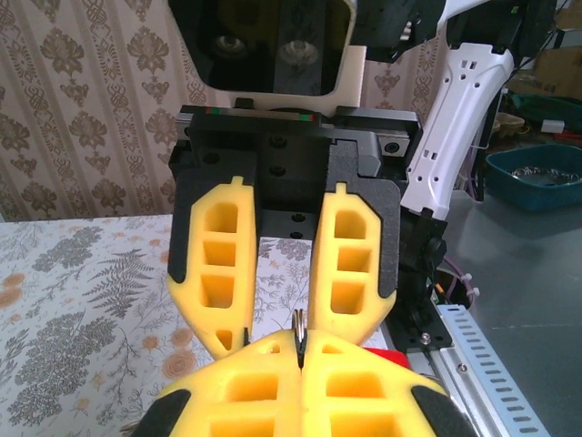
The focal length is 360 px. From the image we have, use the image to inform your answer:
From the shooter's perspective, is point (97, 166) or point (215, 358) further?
point (97, 166)

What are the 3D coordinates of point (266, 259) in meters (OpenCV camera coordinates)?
(-0.045, 0.067, 0.584)

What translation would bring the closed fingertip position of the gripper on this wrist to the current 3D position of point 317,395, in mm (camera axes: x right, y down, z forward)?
(2, -3, -32)

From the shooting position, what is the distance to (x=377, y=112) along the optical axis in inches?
5.56

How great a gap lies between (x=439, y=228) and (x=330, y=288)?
34.6 centimetres

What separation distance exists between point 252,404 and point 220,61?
8.9cm

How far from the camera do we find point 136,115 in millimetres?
652

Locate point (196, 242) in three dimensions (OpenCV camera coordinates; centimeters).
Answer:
(-3.1, 0.8, 11.3)

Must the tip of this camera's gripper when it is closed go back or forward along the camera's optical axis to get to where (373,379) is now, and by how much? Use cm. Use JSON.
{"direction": "back", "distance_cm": 2.4}

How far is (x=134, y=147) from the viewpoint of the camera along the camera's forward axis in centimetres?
68.5

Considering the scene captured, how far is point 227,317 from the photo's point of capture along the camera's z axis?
4.22 inches

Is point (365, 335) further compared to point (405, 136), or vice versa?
point (405, 136)

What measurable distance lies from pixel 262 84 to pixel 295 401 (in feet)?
0.296

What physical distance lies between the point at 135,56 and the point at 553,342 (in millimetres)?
756

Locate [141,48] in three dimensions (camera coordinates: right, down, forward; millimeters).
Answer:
(-259, -288, 594)

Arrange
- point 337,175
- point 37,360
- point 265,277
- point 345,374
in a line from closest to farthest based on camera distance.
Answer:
point 345,374 → point 337,175 → point 37,360 → point 265,277

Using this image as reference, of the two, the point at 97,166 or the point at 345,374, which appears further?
the point at 97,166

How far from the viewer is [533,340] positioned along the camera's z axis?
44.5 centimetres

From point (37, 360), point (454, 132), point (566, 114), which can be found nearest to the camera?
point (454, 132)

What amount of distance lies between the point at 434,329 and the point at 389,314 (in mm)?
57

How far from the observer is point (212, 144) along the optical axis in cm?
13.1

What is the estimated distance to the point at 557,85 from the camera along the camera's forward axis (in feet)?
4.554

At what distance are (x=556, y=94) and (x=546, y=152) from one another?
81.2 centimetres

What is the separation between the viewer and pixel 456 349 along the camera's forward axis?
43.7cm

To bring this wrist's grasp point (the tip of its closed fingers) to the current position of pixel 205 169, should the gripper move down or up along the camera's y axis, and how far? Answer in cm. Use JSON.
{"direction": "up", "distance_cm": 5.1}

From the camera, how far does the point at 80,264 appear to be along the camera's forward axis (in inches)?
22.73

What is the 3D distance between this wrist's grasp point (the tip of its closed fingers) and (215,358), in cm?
2.8
